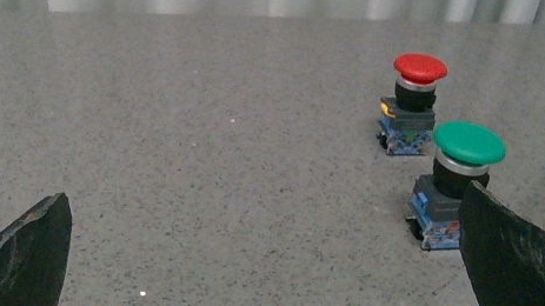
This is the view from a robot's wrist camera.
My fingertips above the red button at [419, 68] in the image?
no
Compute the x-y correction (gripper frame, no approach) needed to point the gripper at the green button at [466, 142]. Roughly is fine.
right 0.13 m; down 0.08 m
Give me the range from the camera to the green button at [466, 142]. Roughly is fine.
around 0.26 m
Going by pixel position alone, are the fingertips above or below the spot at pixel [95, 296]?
above
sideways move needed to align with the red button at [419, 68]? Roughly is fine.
right 0.14 m
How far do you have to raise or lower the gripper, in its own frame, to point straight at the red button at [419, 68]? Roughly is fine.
down 0.08 m
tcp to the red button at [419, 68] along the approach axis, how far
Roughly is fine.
around 0.24 m
